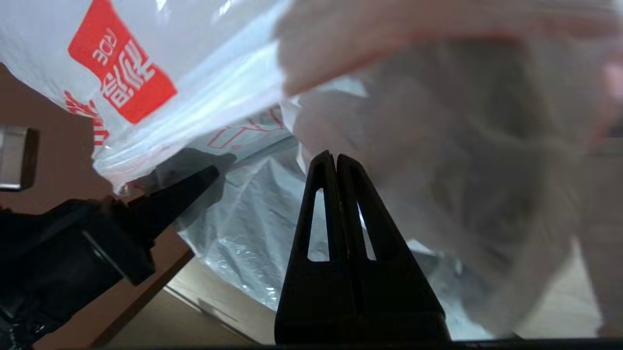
Give the depth of point (180, 191) relative to the camera. Answer in cm.
Answer:
~25.7 centimetres
need distance point (184, 193) to point (75, 164)
Answer in cm.
Answer:
~42.5 centimetres
Could you figure out which of point (75, 164) and point (43, 310) is farther away?
Answer:
point (75, 164)
What's the depth to point (82, 236) in cm?
Answer:
~22.2 centimetres
